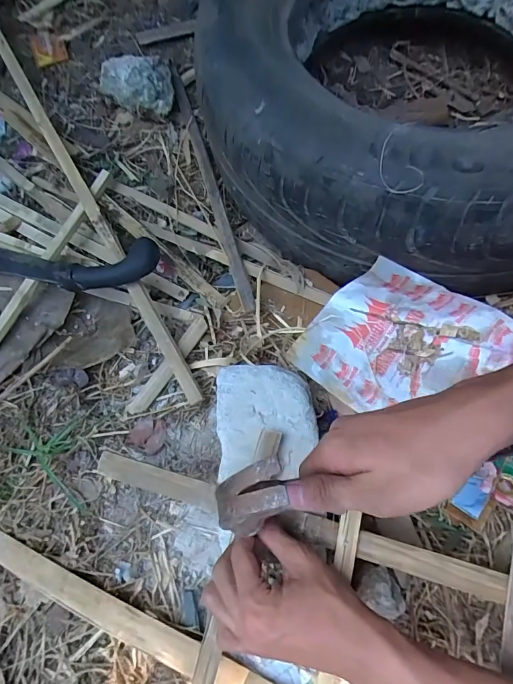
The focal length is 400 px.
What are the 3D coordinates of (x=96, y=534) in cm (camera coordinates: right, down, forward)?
(-17.5, 21.1, 43.3)

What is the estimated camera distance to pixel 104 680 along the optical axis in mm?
376

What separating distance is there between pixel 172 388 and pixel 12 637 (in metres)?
0.291

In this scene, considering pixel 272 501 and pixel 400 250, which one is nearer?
pixel 272 501

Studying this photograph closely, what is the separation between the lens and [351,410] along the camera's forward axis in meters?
0.437

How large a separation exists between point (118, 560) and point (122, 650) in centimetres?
7.9

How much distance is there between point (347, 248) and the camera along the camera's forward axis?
0.440m

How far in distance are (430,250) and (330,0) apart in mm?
469

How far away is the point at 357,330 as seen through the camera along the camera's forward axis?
48.6cm

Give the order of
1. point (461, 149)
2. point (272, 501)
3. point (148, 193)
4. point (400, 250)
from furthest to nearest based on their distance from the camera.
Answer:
1. point (148, 193)
2. point (400, 250)
3. point (461, 149)
4. point (272, 501)

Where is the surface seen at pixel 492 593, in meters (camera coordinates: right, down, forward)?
(0.190, 0.202, 0.318)

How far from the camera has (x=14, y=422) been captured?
493 mm

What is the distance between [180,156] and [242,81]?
24.1 centimetres

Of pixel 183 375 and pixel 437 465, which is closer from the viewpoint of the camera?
pixel 437 465

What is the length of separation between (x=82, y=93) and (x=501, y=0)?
0.663 meters

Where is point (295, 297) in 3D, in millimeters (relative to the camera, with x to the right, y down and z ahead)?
(51, -59, 521)

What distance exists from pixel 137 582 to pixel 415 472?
1.084 ft

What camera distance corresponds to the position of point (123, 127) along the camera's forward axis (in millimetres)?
656

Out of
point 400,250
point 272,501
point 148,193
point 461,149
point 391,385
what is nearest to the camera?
point 272,501

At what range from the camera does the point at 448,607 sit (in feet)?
1.257

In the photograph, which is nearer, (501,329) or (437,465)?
(437,465)

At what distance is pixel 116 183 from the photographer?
614 mm

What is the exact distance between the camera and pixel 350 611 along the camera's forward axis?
0.282m
